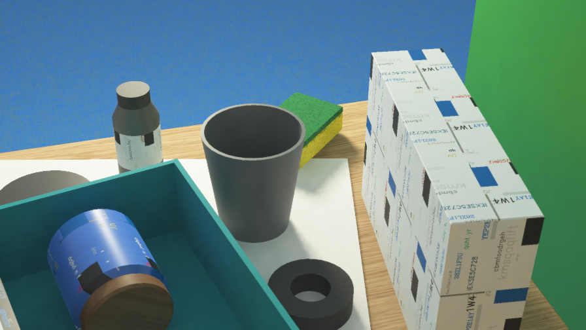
<question>Estimate, in the real 3D scene, the distance from the bottle at (136, 128) to the cup at (258, 181). (in metres) Just the number.</question>
<answer>0.149</answer>
<question>the camera and the point at (566, 139) more than 2 meters apart?</question>
<answer>No.</answer>
<question>camera to the jar at (108, 274) longer than camera to the cup at (258, 181)?</question>
<answer>No.</answer>
<question>The bottle at (136, 128): more than 2 meters from the lens or not?</question>
<answer>No.</answer>
<question>Compute the depth of the point at (326, 137) in camera coordinates. (in metres) Just the number.</question>
<answer>0.880</answer>
<question>So how much further back is the point at (575, 229) than the point at (346, 272), then (metres)? Just the number.</question>
<answer>0.125</answer>
<question>What is the distance between the camera and the point at (79, 230) (metres)? Just the number.</question>
<answer>0.656</answer>
